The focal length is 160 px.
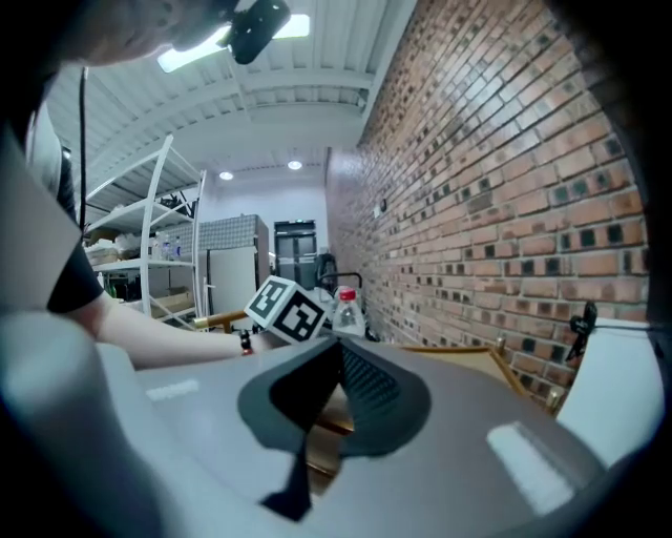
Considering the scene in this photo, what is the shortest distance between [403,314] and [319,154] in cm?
587.6

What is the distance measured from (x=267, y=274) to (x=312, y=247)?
310.7cm

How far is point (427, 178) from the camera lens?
715 mm

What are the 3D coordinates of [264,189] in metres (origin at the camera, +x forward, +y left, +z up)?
(5.550, 2.821, 2.812)

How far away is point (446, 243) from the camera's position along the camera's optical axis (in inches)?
25.57

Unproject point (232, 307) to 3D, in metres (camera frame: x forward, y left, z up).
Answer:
(2.172, 1.624, -0.704)

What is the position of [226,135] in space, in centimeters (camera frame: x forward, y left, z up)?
(139.2, 134.8, 155.1)

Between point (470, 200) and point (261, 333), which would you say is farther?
point (470, 200)

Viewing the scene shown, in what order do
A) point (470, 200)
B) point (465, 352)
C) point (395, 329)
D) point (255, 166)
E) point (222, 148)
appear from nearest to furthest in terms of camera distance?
point (465, 352), point (470, 200), point (395, 329), point (222, 148), point (255, 166)

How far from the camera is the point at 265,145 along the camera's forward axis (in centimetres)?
169.1

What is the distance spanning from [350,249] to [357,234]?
0.540 metres

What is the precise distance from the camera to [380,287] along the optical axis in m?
1.477

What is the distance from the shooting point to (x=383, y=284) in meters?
1.400

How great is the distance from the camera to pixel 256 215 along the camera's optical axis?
2337mm

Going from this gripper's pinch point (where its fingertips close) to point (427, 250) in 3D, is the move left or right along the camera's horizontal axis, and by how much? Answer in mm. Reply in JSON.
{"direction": "right", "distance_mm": 498}

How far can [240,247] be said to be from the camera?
2237 millimetres

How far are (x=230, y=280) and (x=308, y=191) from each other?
4616 millimetres

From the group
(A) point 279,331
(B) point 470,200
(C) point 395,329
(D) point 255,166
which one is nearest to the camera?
(A) point 279,331

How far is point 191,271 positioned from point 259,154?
5362 millimetres

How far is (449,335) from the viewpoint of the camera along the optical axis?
24.69 inches

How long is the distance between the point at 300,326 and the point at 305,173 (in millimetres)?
6670

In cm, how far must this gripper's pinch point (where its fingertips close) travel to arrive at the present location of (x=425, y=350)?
41.1

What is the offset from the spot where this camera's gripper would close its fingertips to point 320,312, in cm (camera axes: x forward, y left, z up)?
(9.4, 1.4, -1.3)

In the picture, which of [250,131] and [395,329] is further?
[250,131]

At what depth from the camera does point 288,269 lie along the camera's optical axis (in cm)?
569.9

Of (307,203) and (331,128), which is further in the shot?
(307,203)

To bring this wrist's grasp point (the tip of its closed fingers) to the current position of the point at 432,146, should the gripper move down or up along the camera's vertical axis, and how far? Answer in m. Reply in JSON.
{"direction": "up", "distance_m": 0.639}
